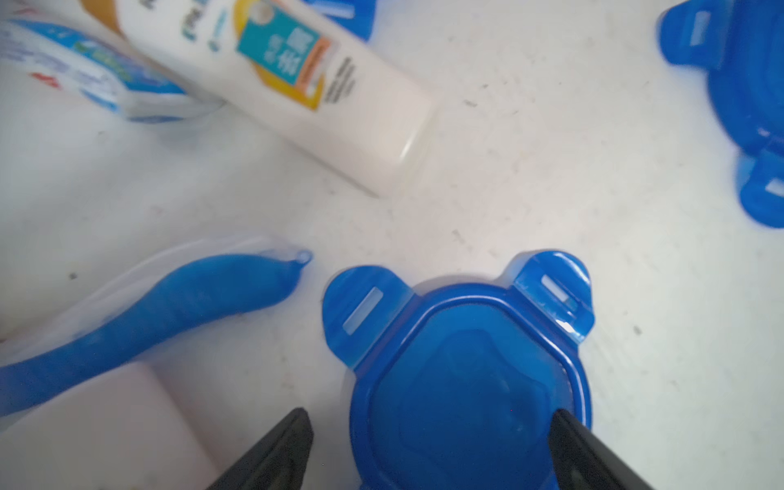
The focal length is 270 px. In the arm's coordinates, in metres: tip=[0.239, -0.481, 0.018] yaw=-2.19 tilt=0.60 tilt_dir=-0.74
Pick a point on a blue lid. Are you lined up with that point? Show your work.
Blue lid: at (461, 358)
Going straight down, the gripper lands at: (414, 416)
Error right in the image ≈ 0.017 m
Error up in the image ≈ 0.018 m
Image right, in the arm's axes = (cos(yaw), sin(yaw)) = (cos(-2.19), sin(-2.19)) = (-0.580, -0.814)
Image up, in the arm's axes = (-sin(yaw), cos(yaw)) = (0.814, -0.580)
Move = error right × image right + error up × image up = 0.017 × (-0.580, -0.814) + 0.018 × (0.814, -0.580) = (0.005, -0.024) m
New position = tip + move = (0.239, -0.481) + (0.005, -0.024) = (0.244, -0.505) m
Distance to move = √(0.005² + (-0.024)²) = 0.025 m
Lined up (within 0.02 m)? 0.025 ≥ 0.02, so no
